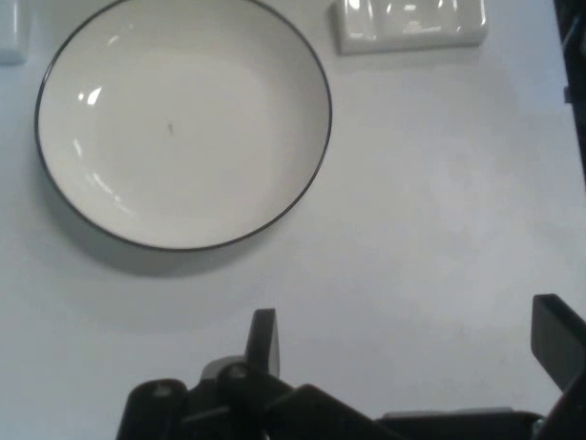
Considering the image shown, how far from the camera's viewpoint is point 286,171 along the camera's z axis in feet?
1.244

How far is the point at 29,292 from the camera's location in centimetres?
36.1

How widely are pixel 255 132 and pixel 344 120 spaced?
63 mm

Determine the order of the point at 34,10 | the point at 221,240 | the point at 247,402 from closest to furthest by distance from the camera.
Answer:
the point at 247,402 → the point at 221,240 → the point at 34,10

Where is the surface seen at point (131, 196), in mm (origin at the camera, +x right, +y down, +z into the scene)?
(-103, -15, 369)

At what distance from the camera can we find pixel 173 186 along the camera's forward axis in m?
0.375

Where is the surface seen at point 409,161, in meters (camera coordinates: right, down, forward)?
(0.080, -0.040, 0.394)

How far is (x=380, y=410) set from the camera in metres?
0.351

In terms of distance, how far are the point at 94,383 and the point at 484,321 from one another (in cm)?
24.3

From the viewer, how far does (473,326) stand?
366mm

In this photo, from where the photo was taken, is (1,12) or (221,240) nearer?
(221,240)

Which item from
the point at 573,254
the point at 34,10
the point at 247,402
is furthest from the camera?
the point at 34,10

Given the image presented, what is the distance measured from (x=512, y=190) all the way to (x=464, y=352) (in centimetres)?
11.5

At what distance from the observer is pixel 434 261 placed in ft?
1.235

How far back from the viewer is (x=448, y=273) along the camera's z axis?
1.230 feet

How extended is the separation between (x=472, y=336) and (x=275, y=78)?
0.213m

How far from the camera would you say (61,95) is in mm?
367

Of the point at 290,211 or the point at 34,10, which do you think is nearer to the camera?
the point at 290,211

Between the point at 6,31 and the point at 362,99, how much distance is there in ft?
0.798

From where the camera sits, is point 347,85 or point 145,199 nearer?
point 145,199

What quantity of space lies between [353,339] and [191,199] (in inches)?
5.39

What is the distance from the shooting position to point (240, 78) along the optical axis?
0.396 metres

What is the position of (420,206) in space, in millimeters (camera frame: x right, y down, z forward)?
(85, -9, 386)
